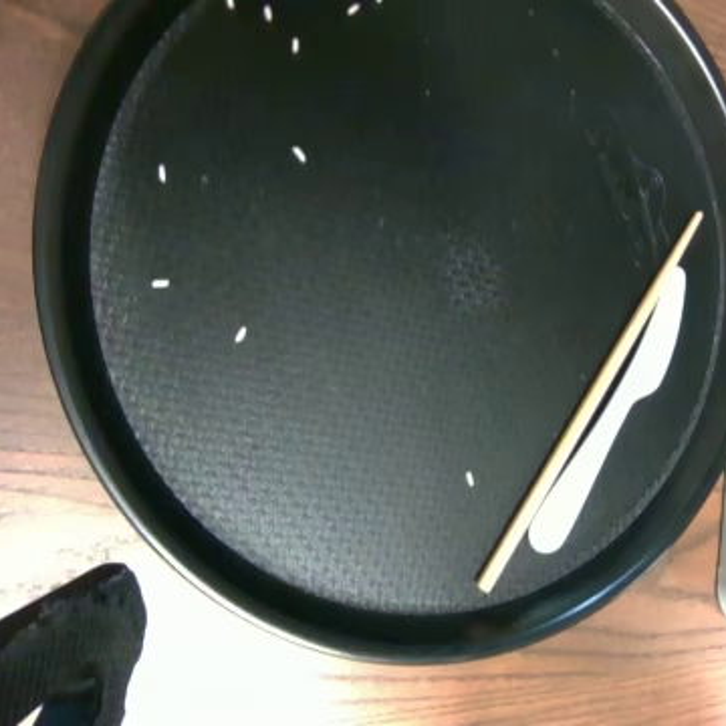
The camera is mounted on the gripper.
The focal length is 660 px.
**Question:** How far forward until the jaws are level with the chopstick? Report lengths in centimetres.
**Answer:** 21.9 centimetres.

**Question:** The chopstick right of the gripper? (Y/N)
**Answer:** Y.

